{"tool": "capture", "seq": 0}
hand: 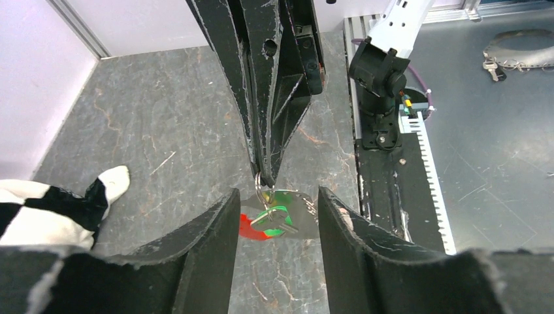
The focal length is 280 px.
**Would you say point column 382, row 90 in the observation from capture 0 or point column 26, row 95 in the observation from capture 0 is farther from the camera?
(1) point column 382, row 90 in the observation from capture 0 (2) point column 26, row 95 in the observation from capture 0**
2

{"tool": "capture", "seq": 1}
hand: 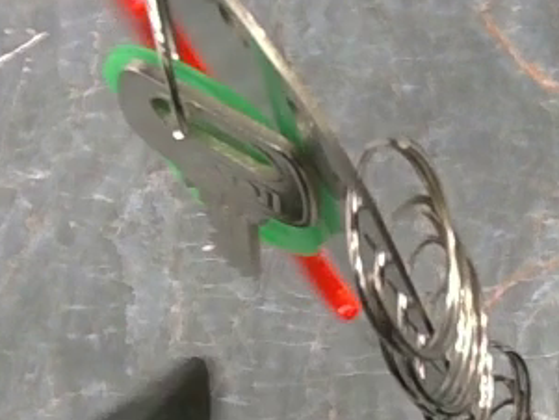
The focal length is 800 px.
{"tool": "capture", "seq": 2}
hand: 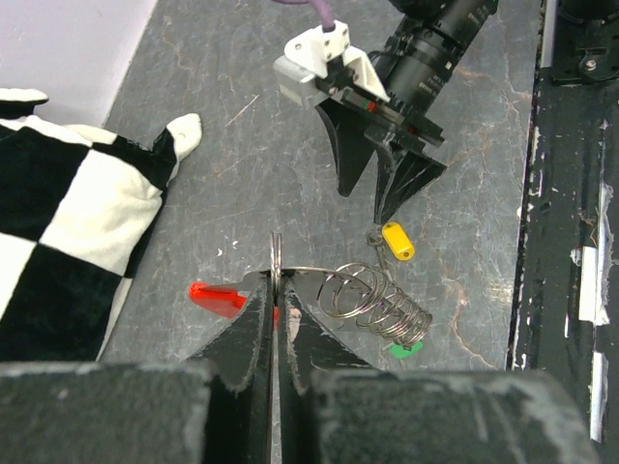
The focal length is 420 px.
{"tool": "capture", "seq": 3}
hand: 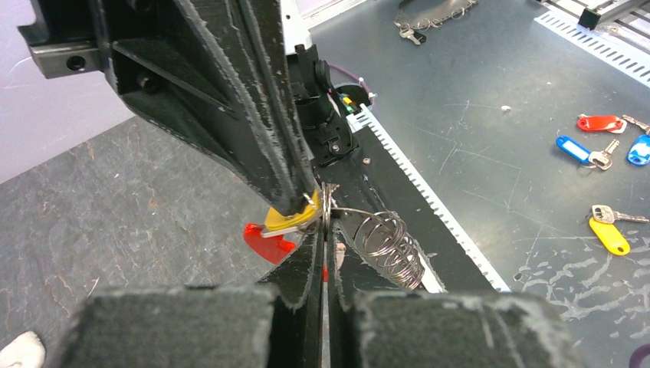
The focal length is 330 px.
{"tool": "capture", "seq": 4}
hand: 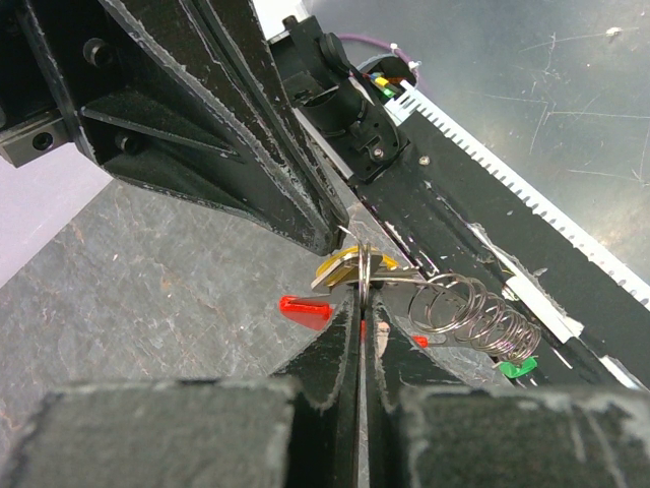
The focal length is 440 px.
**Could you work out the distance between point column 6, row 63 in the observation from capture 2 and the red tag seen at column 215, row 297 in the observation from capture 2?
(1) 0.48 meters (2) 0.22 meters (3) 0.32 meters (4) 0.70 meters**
4

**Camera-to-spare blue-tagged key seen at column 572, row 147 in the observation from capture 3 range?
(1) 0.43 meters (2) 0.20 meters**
1

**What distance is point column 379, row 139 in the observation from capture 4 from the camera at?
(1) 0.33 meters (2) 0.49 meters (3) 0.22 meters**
2

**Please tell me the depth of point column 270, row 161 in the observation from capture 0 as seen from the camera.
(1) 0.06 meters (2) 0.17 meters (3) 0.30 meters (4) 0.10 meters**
2

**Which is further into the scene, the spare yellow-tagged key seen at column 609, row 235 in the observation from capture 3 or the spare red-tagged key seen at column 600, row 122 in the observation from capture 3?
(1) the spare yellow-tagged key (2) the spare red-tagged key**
2

